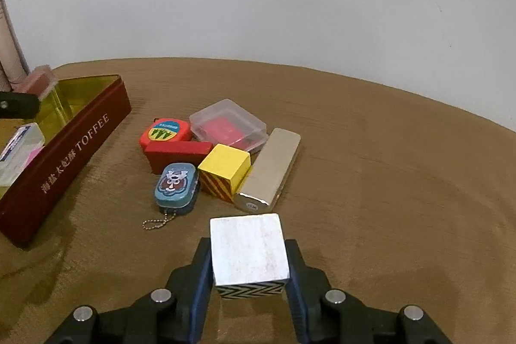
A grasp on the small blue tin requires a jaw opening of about 3.4 centimetres.
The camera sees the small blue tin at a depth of 19.3 centimetres.
